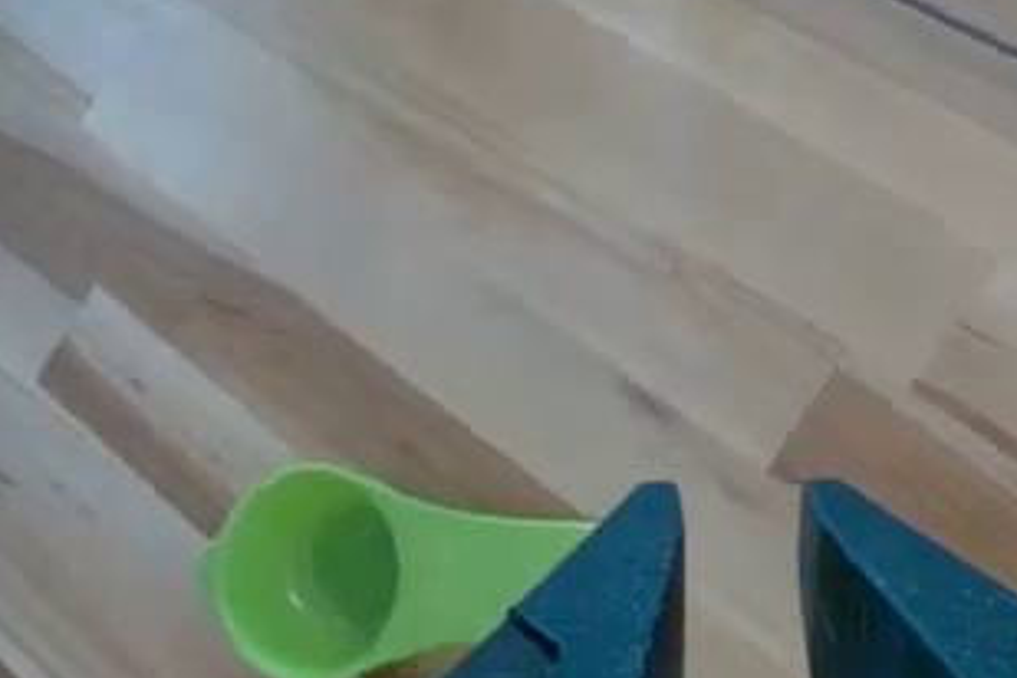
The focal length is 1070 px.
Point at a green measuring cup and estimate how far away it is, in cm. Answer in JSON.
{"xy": [360, 574], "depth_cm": 35.0}
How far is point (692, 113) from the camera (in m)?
0.344
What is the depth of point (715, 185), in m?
0.339
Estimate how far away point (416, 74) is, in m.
0.375
